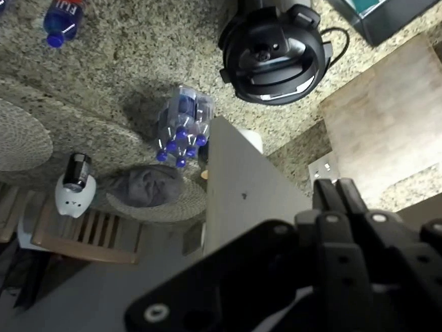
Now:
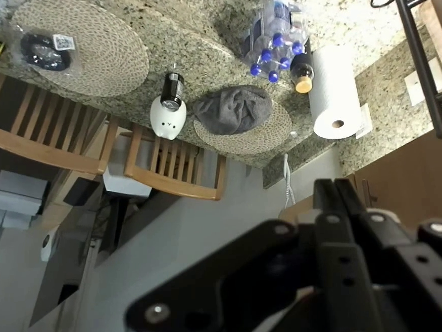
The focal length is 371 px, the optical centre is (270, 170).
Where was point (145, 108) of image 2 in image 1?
[52, 182]
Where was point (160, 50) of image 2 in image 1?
[64, 133]
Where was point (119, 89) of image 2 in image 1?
[22, 165]
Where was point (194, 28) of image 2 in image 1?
[100, 114]
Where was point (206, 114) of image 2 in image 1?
[117, 189]
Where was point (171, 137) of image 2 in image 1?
[76, 215]
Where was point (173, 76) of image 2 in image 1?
[79, 157]
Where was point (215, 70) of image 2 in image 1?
[124, 151]
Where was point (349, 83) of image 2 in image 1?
hidden
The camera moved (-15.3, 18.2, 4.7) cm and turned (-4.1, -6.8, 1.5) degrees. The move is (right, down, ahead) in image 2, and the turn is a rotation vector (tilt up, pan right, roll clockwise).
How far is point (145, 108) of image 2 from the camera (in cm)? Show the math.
In image 1: (52, 182)
Lens distortion: small
Without the rotation = (52, 182) rotated by (4.1, 6.8, -1.5) degrees = (108, 160)
Shift in y = 160 - 108 = 52 px
Pixels from centre = 160 - 170 = -10 px
Depth = (focal length * move down - pixels from centre * move ahead) / shift = (371 * 18.2 - (-10) * 4.7) / 52 = (6752.2 - (-47)) / 52 = 6799.2 / 52 = 130.8 cm
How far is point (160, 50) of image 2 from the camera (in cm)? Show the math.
In image 1: (64, 133)
Lens distortion: small
Without the rotation = (64, 133) rotated by (4.1, 6.8, -1.5) degrees = (116, 113)
Shift in y = 113 - 50 = 63 px
Pixels from centre = 113 - 170 = -57 px
Depth = (focal length * move down - pixels from centre * move ahead) / shift = (371 * 18.2 - (-57) * 4.7) / 63 = (6752.2 - (-267.9)) / 63 = 7020.1 / 63 = 111.4 cm
